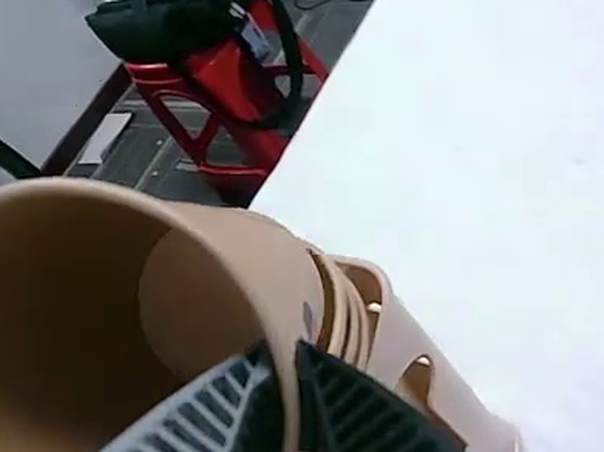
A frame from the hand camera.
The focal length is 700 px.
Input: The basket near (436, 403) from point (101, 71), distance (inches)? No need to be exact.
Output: 90 inches
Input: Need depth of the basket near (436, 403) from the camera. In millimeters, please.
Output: 257 millimeters
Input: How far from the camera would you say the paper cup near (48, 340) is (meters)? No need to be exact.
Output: 0.17 meters
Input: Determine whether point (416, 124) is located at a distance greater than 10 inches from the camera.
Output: yes
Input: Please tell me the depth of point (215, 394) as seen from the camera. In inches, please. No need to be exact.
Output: 4 inches
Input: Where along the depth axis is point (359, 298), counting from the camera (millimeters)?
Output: 220 millimeters
